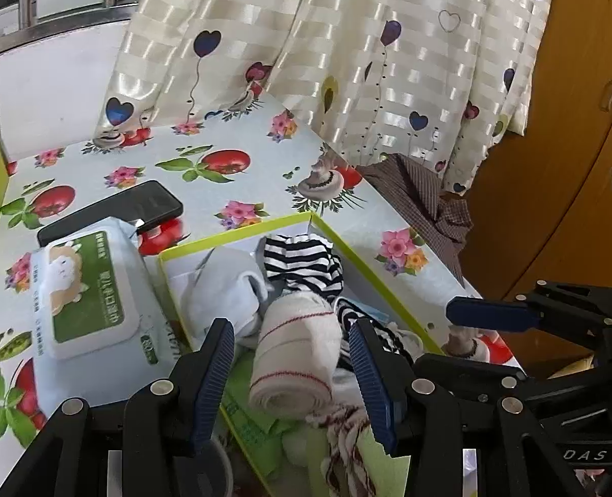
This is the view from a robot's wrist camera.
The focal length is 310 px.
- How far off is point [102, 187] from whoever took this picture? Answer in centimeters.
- The depth is 32.9 cm.
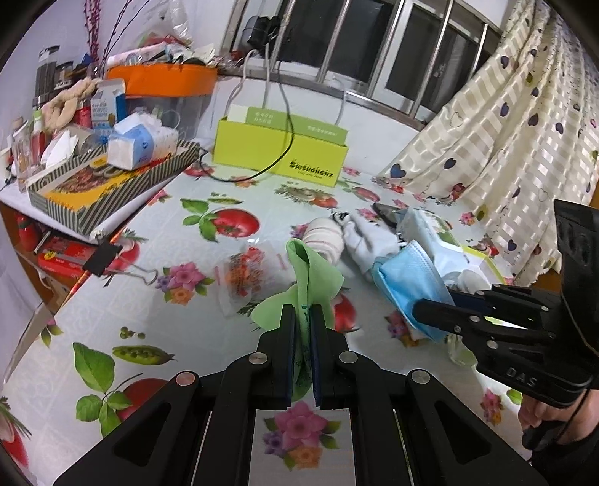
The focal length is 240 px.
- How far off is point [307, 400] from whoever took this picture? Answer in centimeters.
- The depth is 15.2 cm.
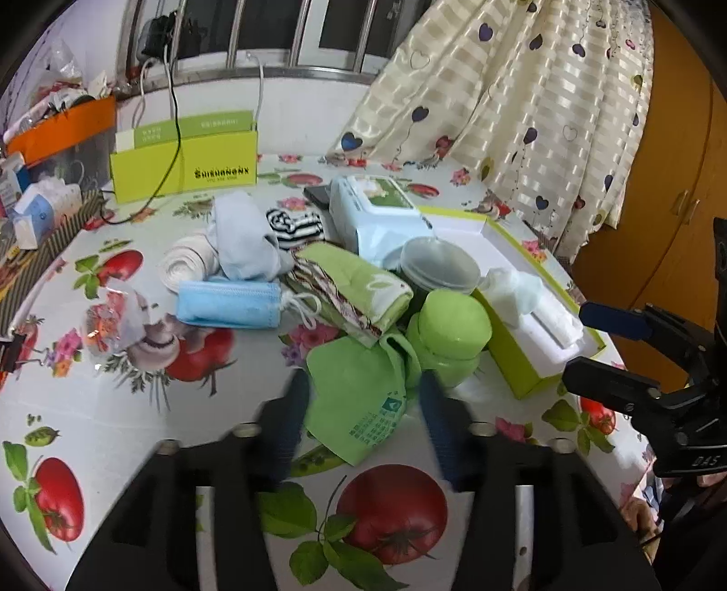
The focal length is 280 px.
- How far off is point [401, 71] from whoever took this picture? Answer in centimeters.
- The depth is 44.8 cm.
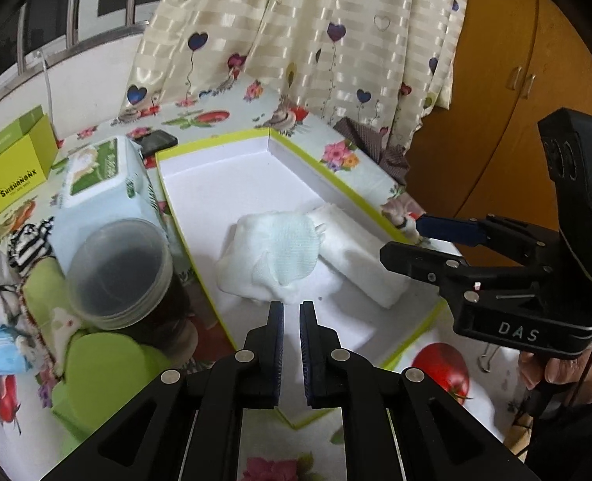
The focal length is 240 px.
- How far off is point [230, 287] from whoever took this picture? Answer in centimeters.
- The depth is 15.5 cm.
